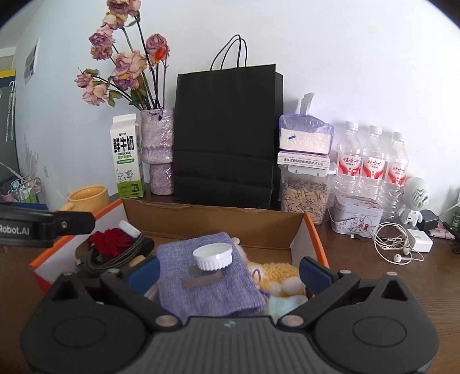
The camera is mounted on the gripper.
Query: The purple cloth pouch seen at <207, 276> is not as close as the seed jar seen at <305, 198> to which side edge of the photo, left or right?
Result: right
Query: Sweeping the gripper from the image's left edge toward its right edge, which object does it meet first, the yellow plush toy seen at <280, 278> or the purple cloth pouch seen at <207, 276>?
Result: the purple cloth pouch
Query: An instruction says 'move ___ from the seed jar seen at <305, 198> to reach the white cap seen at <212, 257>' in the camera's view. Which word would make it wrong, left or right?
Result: right
